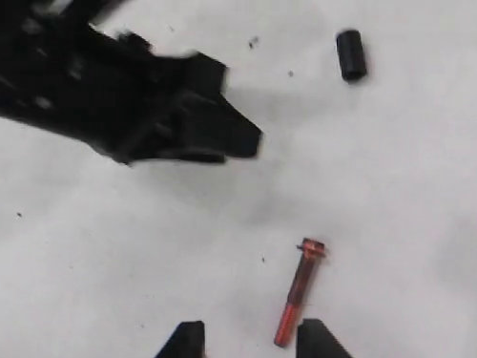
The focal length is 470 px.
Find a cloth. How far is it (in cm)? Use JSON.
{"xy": [432, 240], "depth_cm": 28.8}
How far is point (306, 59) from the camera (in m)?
0.34
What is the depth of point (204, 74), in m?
0.23
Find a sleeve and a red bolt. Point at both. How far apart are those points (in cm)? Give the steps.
Sleeve: pixel (351, 53), depth: about 31.4 cm
Red bolt: pixel (299, 291), depth: about 30.3 cm
Difference in the image plane: about 16.1 cm
Depth difference = 31.4 - 30.3 = 1.1 cm
Distance = sqrt(difference in the image plane^2 + depth difference^2) = sqrt(16.1^2 + 1.1^2) = 16.1 cm
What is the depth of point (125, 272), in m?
0.35
